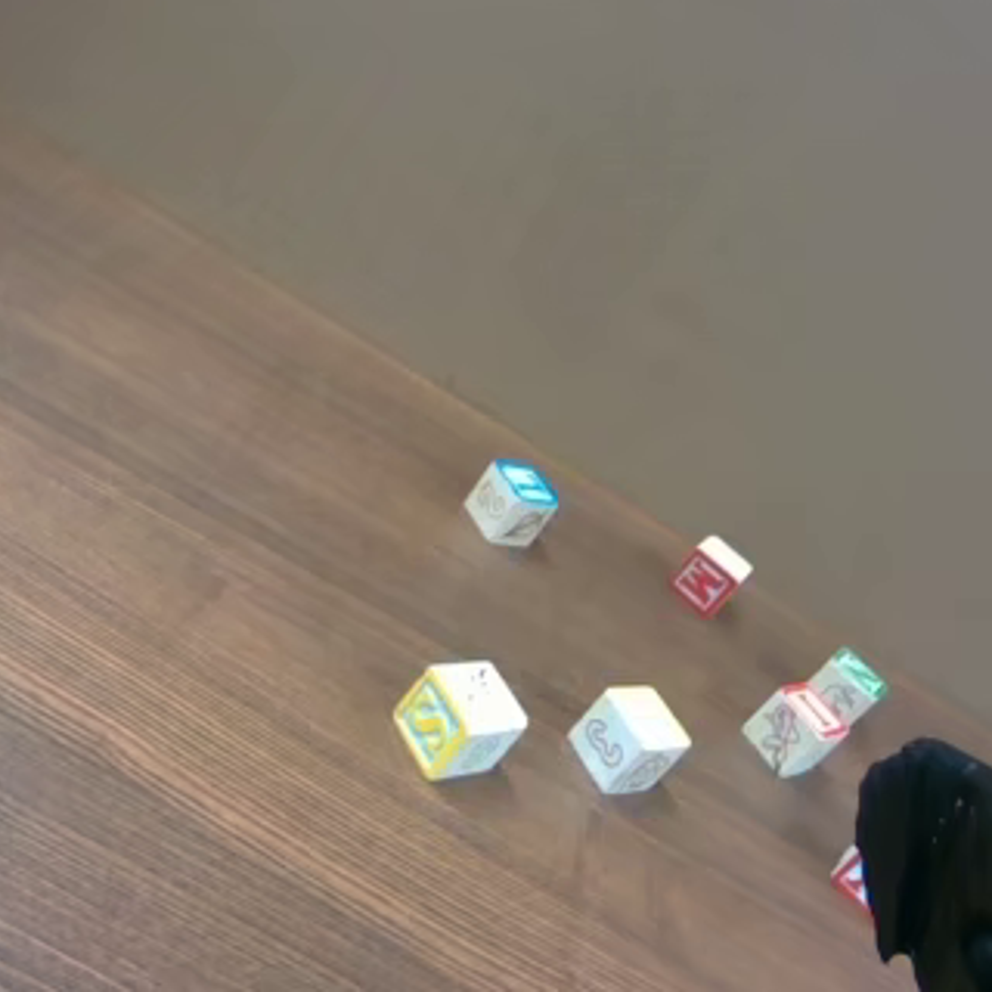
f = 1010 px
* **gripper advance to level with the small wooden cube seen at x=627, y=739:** 22.4 cm
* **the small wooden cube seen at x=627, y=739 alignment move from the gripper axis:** 8.2 cm right / 20.1 cm down
